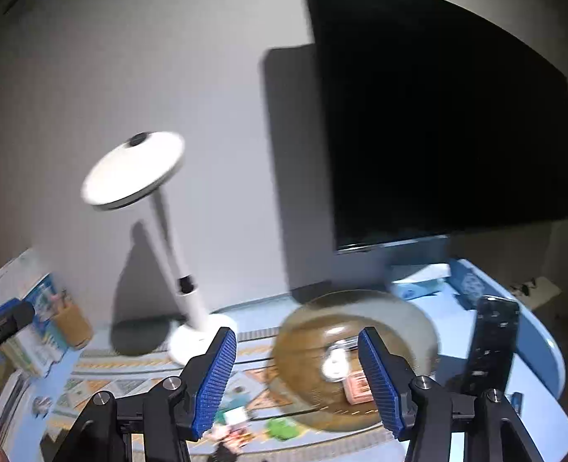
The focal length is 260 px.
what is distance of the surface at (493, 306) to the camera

26.5 cm

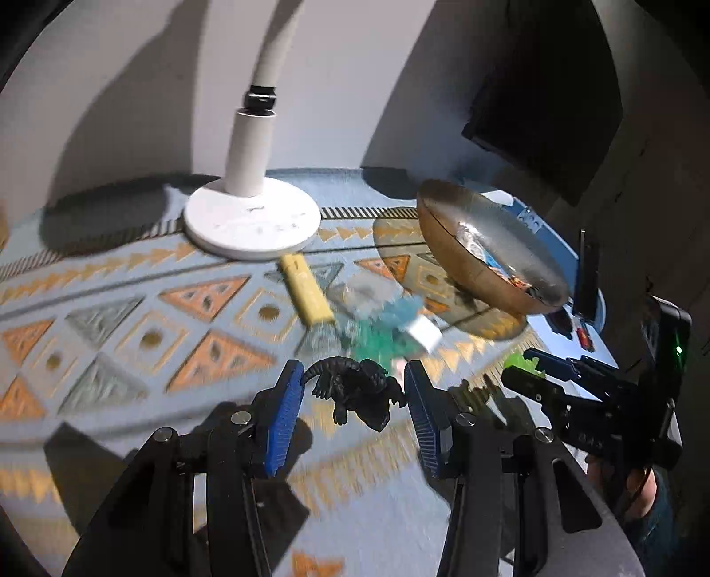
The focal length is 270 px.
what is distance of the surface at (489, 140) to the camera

35.4 cm

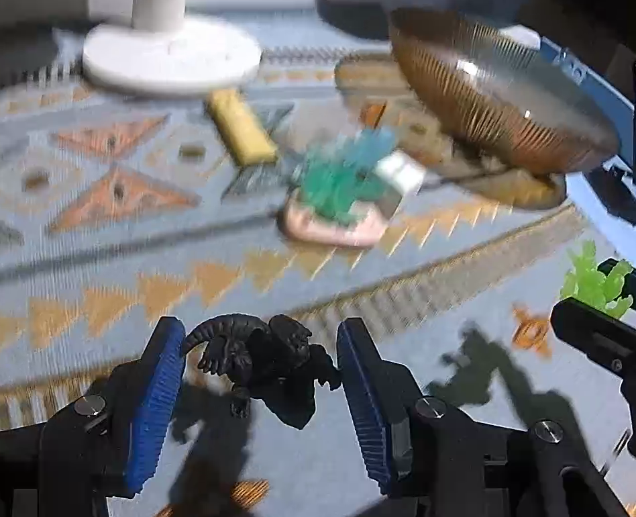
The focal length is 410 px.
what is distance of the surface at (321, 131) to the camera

29.7 cm

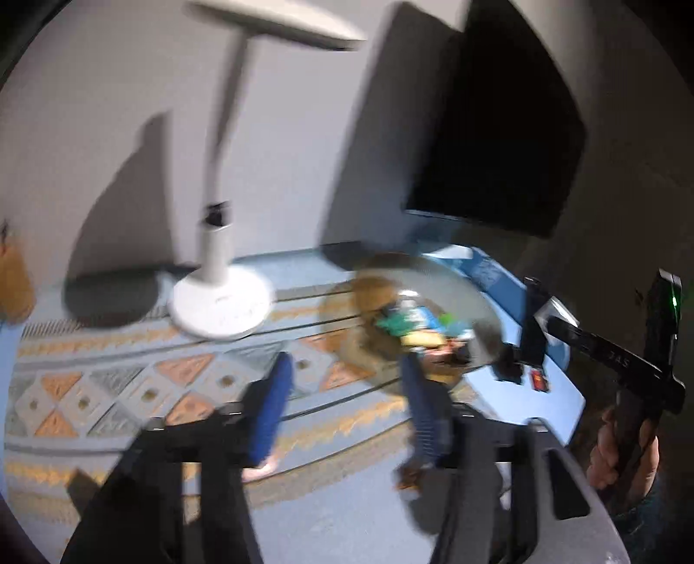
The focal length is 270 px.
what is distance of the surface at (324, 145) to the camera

39.5 cm

